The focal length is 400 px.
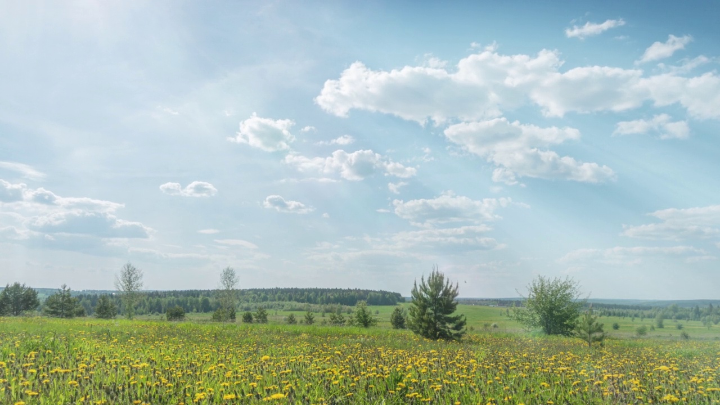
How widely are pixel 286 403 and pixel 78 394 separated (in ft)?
10.7

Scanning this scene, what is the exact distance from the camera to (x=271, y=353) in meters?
11.2

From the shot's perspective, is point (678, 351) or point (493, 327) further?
point (493, 327)

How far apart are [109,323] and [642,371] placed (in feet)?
87.1

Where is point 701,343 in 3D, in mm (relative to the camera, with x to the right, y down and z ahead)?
(20142, 8306, 23734)

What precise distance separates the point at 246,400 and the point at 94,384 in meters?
2.84

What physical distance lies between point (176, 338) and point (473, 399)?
491 inches

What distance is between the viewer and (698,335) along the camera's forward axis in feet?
233

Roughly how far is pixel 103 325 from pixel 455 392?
2121 centimetres

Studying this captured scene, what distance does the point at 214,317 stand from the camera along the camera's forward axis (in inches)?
1966

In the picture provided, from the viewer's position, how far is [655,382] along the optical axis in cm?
770

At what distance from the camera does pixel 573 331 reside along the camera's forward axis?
4172 cm

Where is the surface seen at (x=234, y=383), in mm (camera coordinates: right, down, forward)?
(-2045, 2951, 6551)

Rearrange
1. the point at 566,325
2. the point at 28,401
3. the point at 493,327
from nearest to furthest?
the point at 28,401 → the point at 566,325 → the point at 493,327

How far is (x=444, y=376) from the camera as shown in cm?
753

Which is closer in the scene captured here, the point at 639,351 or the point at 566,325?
the point at 639,351

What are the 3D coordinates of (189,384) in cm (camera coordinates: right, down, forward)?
(-291, 311, 689)

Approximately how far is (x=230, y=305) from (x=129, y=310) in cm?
1710

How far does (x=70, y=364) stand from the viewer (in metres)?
8.14

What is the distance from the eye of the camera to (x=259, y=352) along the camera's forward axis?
11305mm

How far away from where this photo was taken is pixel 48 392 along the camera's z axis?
6.33 m

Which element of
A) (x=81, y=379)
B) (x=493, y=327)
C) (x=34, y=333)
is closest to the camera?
(x=81, y=379)

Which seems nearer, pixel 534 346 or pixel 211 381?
pixel 211 381
